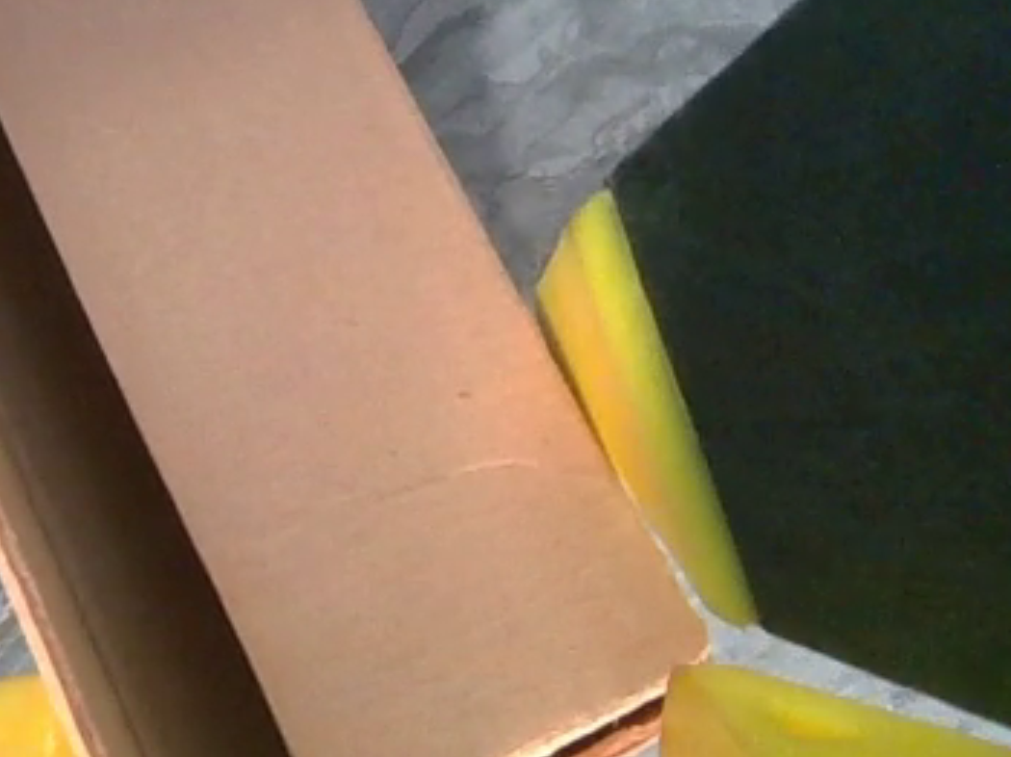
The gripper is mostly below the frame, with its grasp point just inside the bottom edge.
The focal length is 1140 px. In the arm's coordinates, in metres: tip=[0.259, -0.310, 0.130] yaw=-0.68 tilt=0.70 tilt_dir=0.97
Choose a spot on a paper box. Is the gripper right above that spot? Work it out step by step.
Paper box: at (197, 192)
Spot straight below the gripper: (367, 734)
Gap right in the picture ≈ -0.013 m
Gap up in the picture ≈ 0.043 m
Picture right, in the arm's axes = (cos(yaw), sin(yaw)) = (cos(-0.68), sin(-0.68)) = (0.778, -0.629)
Picture up, in the arm's axes = (-sin(yaw), cos(yaw)) = (0.629, 0.778)
Move = gap right * picture right + gap up * picture up = -0.013 * (0.778, -0.629) + 0.043 * (0.629, 0.778) = (0.017, 0.042) m
Goal = tip + move = (0.259, -0.310) + (0.017, 0.042) = (0.276, -0.268) m
Distance to move = sqrt(0.017^2 + 0.042^2) = 0.045 m
Lined up (within 0.02 m)? 0.045 >= 0.02, so no
